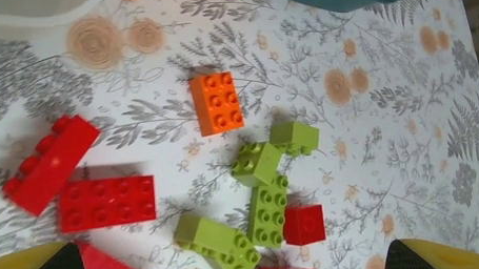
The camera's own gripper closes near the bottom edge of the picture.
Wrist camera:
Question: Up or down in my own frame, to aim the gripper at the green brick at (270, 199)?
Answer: down

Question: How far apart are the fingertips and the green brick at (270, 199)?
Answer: 26.3 centimeters

